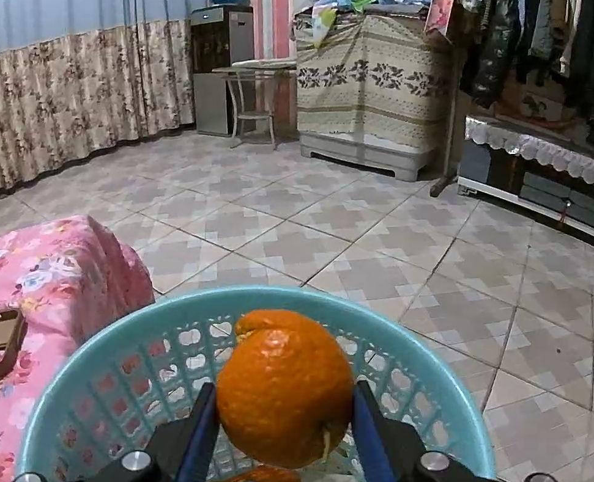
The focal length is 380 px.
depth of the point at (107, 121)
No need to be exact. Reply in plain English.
Looking through the camera, the point at (107, 121) is about 242 cm away.
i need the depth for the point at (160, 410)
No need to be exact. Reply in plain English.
The camera is separated from the point at (160, 410) by 25 cm.
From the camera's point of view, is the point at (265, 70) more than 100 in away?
No.
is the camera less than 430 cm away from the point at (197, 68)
Yes.
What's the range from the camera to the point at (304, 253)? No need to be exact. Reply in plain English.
The point at (304, 253) lies at roughly 126 cm from the camera.
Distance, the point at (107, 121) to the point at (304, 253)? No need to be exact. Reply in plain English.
The distance from the point at (107, 121) to the point at (304, 253) is 204 cm.
